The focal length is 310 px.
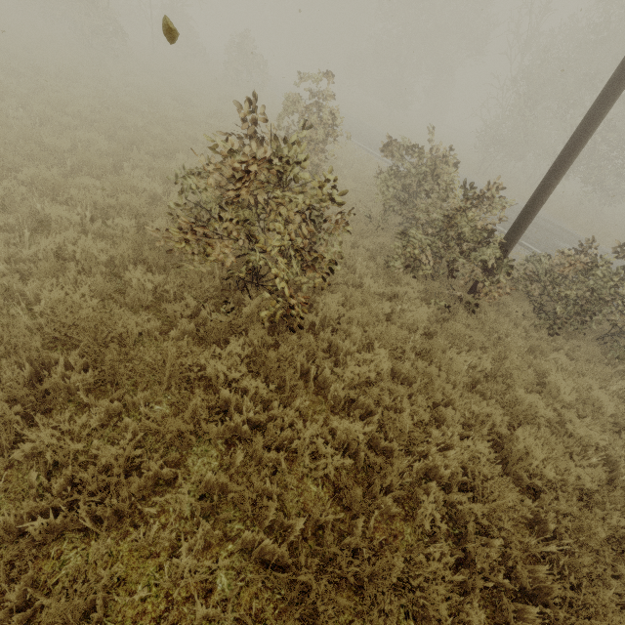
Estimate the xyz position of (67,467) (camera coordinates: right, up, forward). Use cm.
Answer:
(-222, -140, 283)

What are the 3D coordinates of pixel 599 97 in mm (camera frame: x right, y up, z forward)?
(4360, 3276, 4754)

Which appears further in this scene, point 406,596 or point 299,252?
point 299,252

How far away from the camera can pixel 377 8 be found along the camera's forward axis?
2838 centimetres

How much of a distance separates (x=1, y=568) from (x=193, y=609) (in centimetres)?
149

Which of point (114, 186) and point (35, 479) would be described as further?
point (114, 186)

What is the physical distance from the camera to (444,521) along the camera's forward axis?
3.40 m

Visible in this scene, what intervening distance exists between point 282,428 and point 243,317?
1.81 m

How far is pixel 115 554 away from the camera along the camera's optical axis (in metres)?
2.76

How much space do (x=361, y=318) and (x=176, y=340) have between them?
3.12 m

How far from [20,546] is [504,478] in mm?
5245

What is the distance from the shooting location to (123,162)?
315 inches

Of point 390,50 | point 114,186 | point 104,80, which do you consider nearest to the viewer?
point 114,186

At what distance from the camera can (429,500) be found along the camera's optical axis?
3516mm

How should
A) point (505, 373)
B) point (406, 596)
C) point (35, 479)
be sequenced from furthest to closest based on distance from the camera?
point (505, 373) > point (406, 596) > point (35, 479)

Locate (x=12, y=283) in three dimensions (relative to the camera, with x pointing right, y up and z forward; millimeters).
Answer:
(-4054, 389, 4219)

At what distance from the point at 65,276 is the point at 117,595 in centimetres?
391

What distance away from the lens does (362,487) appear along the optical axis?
350cm

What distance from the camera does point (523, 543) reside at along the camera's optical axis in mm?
3746

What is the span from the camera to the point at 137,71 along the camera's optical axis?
16.6m

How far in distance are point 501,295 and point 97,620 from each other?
308 inches

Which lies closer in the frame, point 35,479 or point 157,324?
point 35,479
